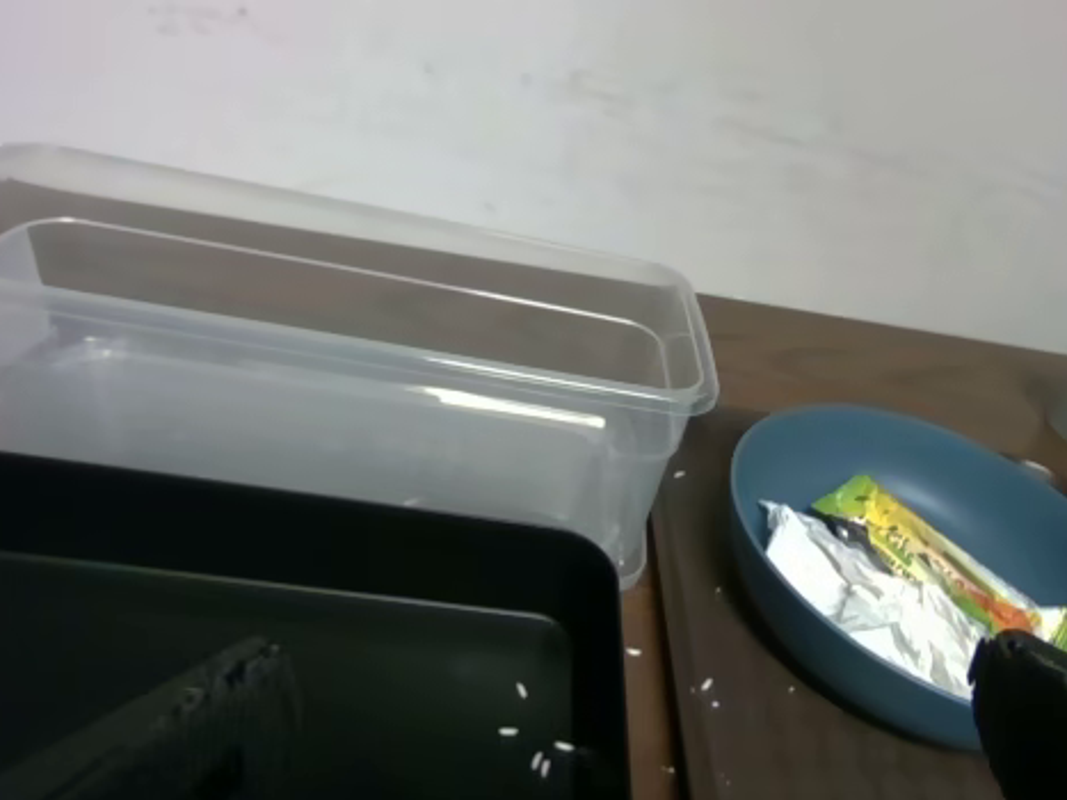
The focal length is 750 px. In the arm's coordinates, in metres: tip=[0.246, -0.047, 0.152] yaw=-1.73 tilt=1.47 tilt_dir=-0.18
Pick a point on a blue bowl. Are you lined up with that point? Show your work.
Blue bowl: at (809, 446)
Going straight down, the gripper lands: below the picture
Offset right in the picture ≈ 0.133 m
Offset up in the picture ≈ 0.275 m
Picture right, in the arm's axes = (cos(yaw), sin(yaw)) = (cos(-1.73), sin(-1.73)) = (-0.159, -0.987)
Picture up, in the arm's axes = (-sin(yaw), cos(yaw)) = (0.987, -0.159)
Move = offset right * picture right + offset up * picture up = 0.133 * (-0.159, -0.987) + 0.275 * (0.987, -0.159) = (0.250, -0.175) m
Goal = tip + move = (0.246, -0.047) + (0.250, -0.175) = (0.496, -0.222) m
Distance to move = sqrt(0.250^2 + (-0.175)^2) = 0.305 m
Lined up (within 0.02 m)? 0.305 >= 0.02, so no
